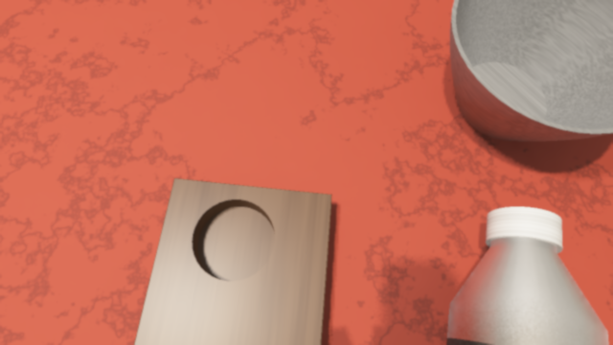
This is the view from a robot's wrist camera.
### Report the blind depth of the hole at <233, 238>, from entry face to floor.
0.5 inches

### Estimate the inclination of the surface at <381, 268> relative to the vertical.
90°

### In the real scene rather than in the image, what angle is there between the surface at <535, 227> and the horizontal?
10°

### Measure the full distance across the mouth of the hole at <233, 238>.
1.5 inches

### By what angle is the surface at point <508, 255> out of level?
54°

